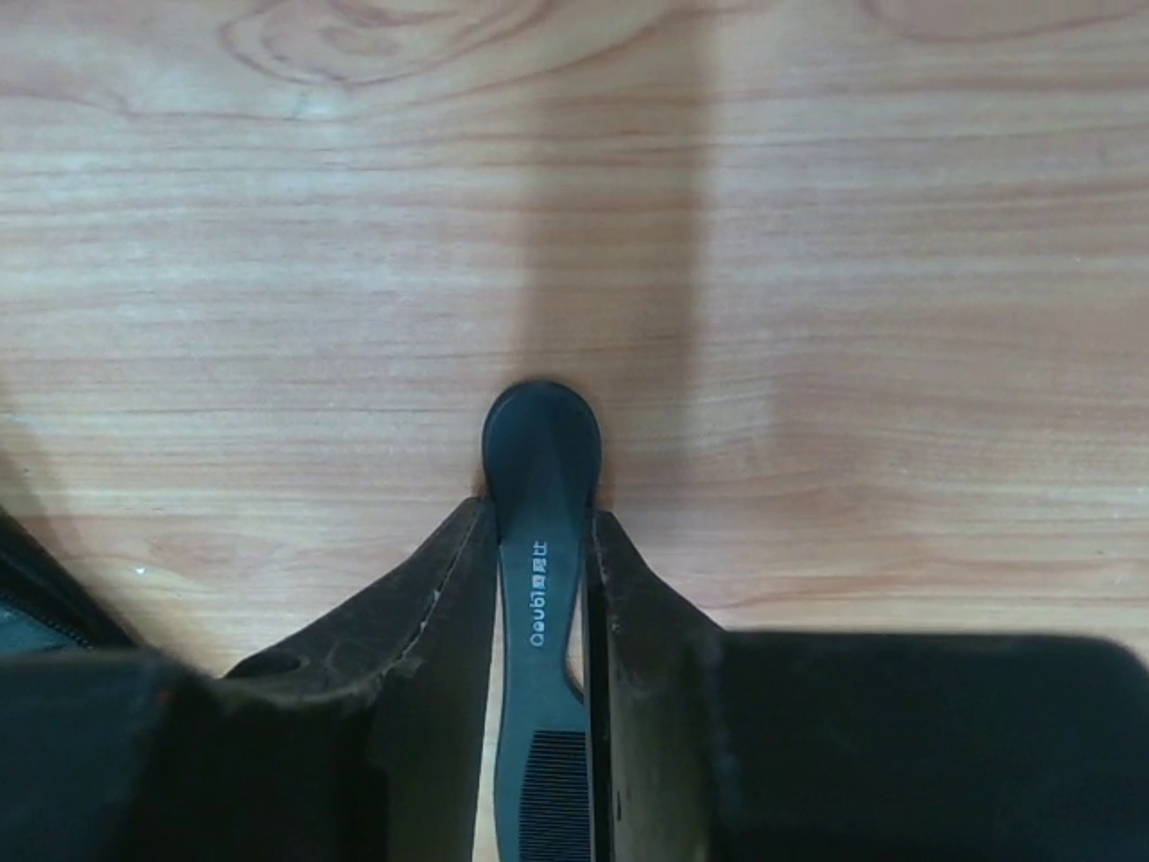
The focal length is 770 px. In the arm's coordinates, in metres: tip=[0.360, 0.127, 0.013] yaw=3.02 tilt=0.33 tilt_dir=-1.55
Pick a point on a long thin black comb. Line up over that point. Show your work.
Long thin black comb: pixel (541, 440)
Spot straight below the gripper: (537, 519)
Error right in the picture ≈ 0.002 m
Error up in the picture ≈ 0.019 m
Picture right, in the arm's axes = (cos(yaw), sin(yaw)) = (cos(3.02), sin(3.02)) = (-0.993, 0.121)
Picture up, in the arm's axes = (-sin(yaw), cos(yaw)) = (-0.121, -0.993)
Move = error right × picture right + error up × picture up = 0.002 × (-0.993, 0.121) + 0.019 × (-0.121, -0.993) = (-0.004, -0.019) m
Goal = tip + move = (0.360, 0.127) + (-0.004, -0.019) = (0.356, 0.108) m
Distance to move = √((-0.004)² + (-0.019)²) = 0.019 m
Lined up to begin with (within 0.02 m)? 0.019 < 0.02, so yes
